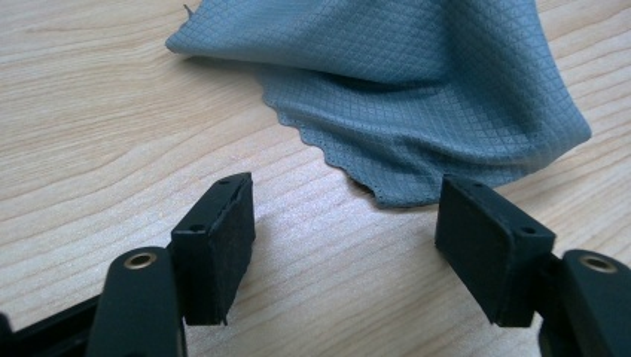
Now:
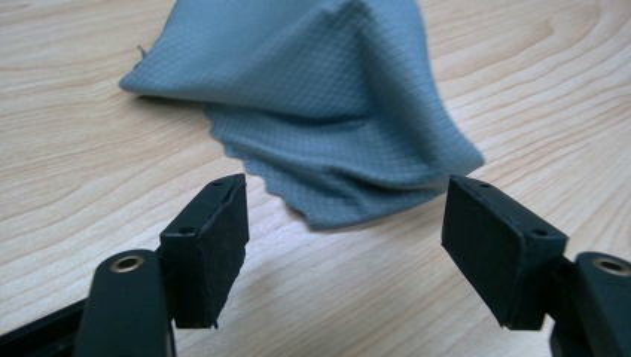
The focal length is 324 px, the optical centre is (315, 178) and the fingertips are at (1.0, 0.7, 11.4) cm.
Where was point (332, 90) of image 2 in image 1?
[407, 49]
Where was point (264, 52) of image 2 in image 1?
[331, 3]
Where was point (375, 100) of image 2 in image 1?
[457, 62]
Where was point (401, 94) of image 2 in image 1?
[500, 49]
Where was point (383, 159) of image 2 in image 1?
[465, 131]
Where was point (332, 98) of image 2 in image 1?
[406, 59]
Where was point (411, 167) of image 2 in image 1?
[504, 139]
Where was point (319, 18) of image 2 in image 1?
out of view
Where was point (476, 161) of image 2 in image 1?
[584, 133]
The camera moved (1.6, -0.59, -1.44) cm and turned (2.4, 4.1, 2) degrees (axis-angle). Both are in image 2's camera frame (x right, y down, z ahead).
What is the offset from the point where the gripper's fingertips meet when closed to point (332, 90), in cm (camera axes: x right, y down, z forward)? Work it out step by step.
In image 1: (407, 49)
Lens distortion: small
Corrected for the turn = (407, 49) rotated by (-2.4, -4.1, -2) degrees = (377, 64)
Parallax in x = 377 - 332 = 45 px
Pixels from centre = 377 - 315 = 62 px
Depth = (focal length * move right - pixels from centre * move ahead) / parallax = (324 * 1.6 - 62 * (-1.44)) / 45 = (518.4 - (-89.28)) / 45 = 607.68 / 45 = 13.5 cm
Right of the camera = (x - centre x) * depth / focal length = (332 - 315) * 13.5 / 324 = 0.7 cm
Down from the camera = (y - centre y) * depth / focal length = (90 - 178) * 13.5 / 324 = -3.7 cm
Offset = (right, down, depth) - fingertips = (0.7, -3.7, 13.5) - (1.0, 0.7, 11.4) = (-0.3, -4.4, 2.1) cm
Between the fingers? no
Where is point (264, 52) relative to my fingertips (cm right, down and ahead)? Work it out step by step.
In image 1: (331, 3)
Lens distortion: small
Corrected for the turn = (331, 3) rotated by (-2.4, -4.1, -2) degrees = (302, 20)
Parallax in x = 302 - 264 = 38 px
Pixels from centre = 302 - 315 = -13 px
Depth = (focal length * move right - pixels from centre * move ahead) / parallax = (324 * 1.6 - (-13) * (-1.44)) / 38 = (518.4 - 18.72) / 38 = 499.68 / 38 = 13.1 cm
Right of the camera = (x - centre x) * depth / focal length = (264 - 315) * 13.1 / 324 = -2.1 cm
Down from the camera = (y - centre y) * depth / focal length = (52 - 178) * 13.1 / 324 = -5.1 cm
Offset = (right, down, depth) - fingertips = (-2.1, -5.1, 13.1) - (1.0, 0.7, 11.4) = (-3.1, -5.8, 1.7) cm
Between the fingers? no
